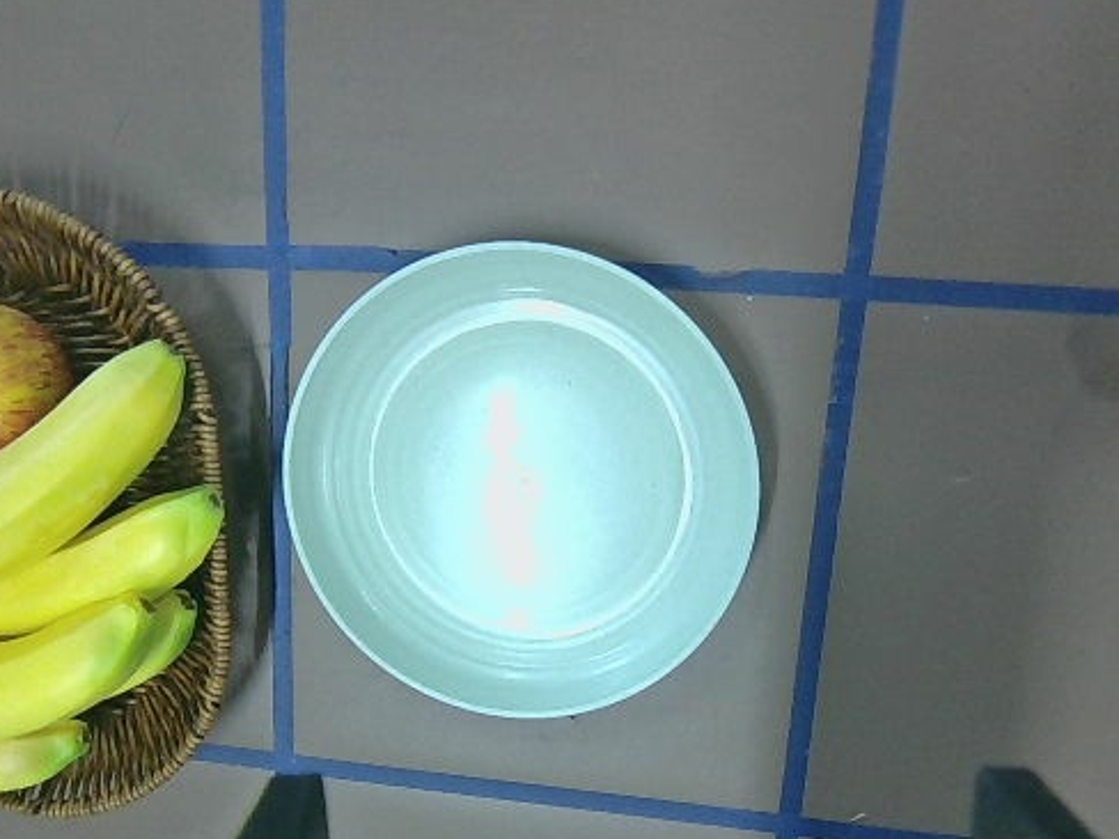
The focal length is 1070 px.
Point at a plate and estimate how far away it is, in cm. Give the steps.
Position in the image: (523, 484)
Edge pixels: (285, 479), (757, 479)
Apparent span = 757 - 285 = 472 px
Real span: about 19.4 cm
Depth = focal length * real span / apparent span = 1070 * 19.4 / 472 = 44.0 cm
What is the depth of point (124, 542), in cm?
42.1
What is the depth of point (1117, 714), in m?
0.446
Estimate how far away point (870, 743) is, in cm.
46.5
